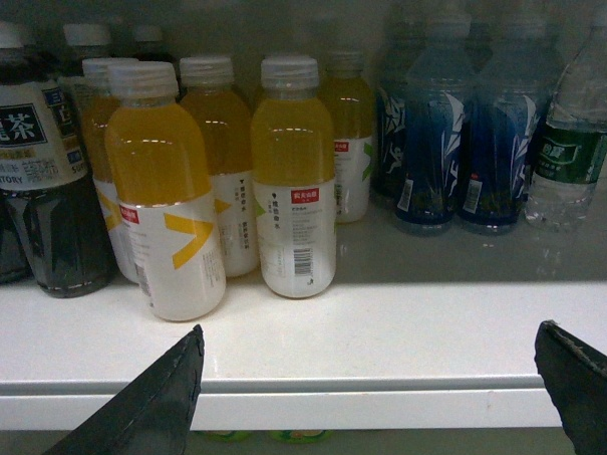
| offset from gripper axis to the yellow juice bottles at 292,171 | left by 4 centimetres and down by 3 centimetres |
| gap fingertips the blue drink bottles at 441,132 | 35 centimetres |
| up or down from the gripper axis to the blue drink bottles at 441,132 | down |
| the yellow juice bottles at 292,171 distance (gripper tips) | 21 centimetres |
